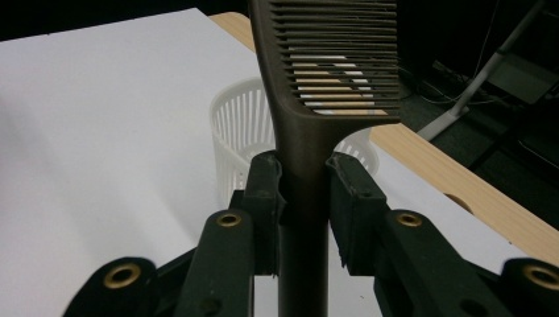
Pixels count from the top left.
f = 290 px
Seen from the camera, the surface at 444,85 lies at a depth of 171.1 cm.
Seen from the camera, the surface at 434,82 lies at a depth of 172.2 cm.
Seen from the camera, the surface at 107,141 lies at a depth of 31.1 cm.
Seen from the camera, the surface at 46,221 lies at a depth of 24.5 cm.
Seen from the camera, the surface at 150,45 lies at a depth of 44.2 cm.
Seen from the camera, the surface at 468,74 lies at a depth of 162.6 cm.
